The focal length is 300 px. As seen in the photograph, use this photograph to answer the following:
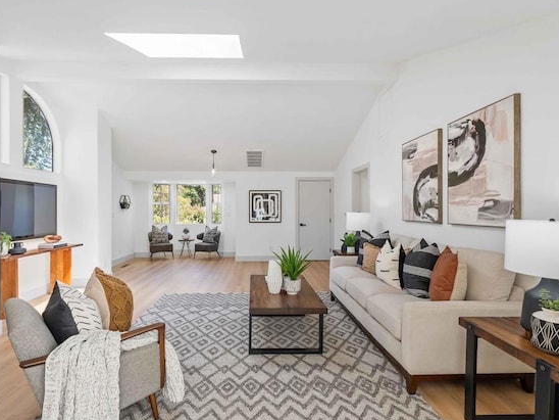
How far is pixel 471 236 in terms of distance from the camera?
286cm

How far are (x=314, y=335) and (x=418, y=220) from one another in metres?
1.84

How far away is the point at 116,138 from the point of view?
18.6 feet

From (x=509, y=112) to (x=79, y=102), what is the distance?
18.0 ft

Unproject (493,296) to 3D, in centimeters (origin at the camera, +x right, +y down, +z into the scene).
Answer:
(156, 63, 228)

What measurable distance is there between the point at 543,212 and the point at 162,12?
10.7 feet

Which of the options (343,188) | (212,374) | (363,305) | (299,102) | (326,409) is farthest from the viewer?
(343,188)

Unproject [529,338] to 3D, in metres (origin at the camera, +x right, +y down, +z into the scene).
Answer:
(1.33, 0.68, 1.67)

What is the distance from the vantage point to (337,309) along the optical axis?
12.5ft

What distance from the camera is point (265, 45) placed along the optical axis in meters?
3.09

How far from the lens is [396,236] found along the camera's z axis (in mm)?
3900

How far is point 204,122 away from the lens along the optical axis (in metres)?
5.33

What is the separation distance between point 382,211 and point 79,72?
4.56 m

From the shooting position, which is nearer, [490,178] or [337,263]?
[490,178]

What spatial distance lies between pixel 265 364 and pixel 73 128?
15.0ft

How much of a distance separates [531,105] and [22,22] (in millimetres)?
4245

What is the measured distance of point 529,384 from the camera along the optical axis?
2.16m

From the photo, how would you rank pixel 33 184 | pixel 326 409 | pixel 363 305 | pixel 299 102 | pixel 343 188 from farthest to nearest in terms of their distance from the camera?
1. pixel 343 188
2. pixel 299 102
3. pixel 33 184
4. pixel 363 305
5. pixel 326 409

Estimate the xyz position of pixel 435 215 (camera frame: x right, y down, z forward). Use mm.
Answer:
(1685, 55, 3353)

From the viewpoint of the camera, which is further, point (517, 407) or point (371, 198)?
point (371, 198)

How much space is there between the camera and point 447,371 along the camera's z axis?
83.6 inches

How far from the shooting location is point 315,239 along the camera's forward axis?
24.2ft

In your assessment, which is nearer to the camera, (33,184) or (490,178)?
(490,178)
